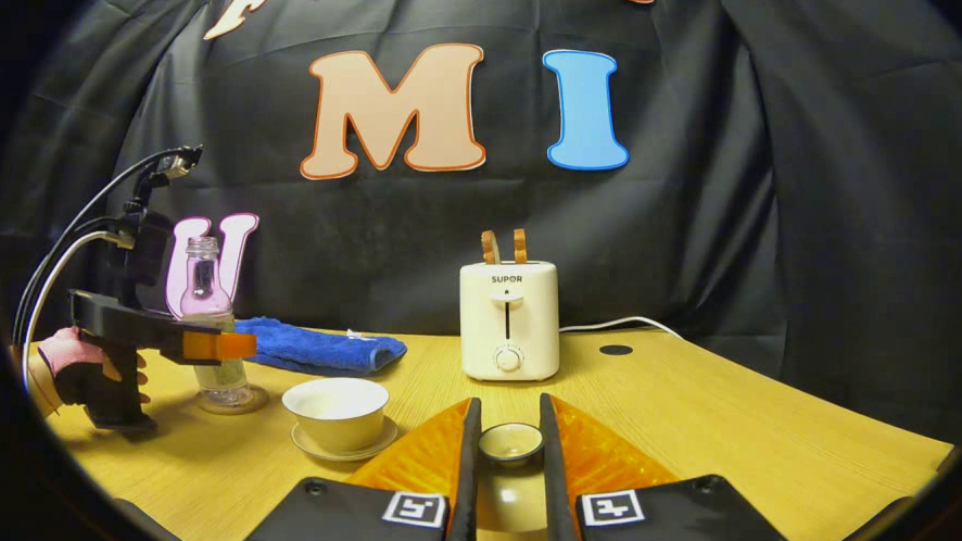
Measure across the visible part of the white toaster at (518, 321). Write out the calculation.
Physical span ≈ 13.2 cm
Opposite edges: (460, 321), (558, 321)
Span in pixels = 558 − 460 = 98 px
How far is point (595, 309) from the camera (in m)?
0.734
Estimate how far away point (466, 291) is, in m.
0.469
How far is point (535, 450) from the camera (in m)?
0.110
